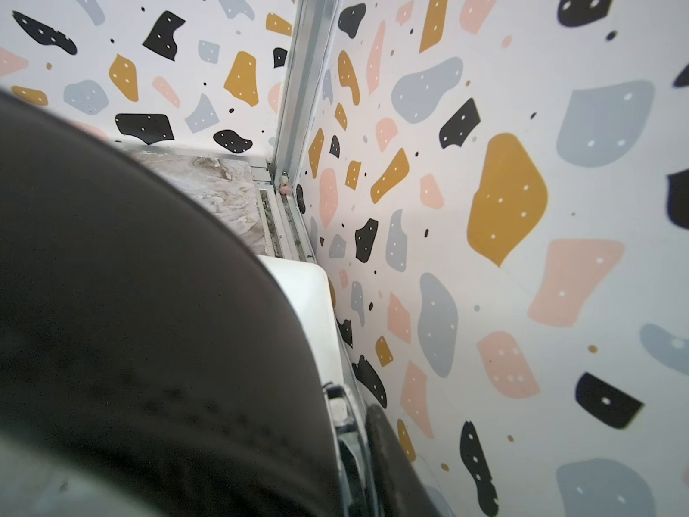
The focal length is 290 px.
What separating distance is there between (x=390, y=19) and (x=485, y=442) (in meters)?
0.287

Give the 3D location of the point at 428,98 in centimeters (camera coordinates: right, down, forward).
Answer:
(5.7, -10.4, 20.5)

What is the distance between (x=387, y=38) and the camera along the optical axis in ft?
0.779

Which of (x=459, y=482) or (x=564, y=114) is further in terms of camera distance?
(x=459, y=482)

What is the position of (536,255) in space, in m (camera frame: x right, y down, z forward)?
(0.093, -0.002, 0.148)

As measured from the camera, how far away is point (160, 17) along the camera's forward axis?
274mm

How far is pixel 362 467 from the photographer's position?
8.0cm

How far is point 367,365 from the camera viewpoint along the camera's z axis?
0.271 meters

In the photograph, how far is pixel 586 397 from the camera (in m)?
0.131

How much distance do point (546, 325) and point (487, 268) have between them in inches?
1.51

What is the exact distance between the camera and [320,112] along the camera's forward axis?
34.6 cm

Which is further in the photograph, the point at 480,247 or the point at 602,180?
the point at 480,247

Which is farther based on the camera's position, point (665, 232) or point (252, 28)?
point (252, 28)

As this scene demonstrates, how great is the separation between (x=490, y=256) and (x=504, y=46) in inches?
4.08

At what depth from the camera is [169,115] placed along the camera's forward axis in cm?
33.3

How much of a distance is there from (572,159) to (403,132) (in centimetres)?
11.8

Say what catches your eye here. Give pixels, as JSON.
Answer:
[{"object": "buckle", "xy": [341, 416]}]

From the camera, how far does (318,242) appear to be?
361 mm
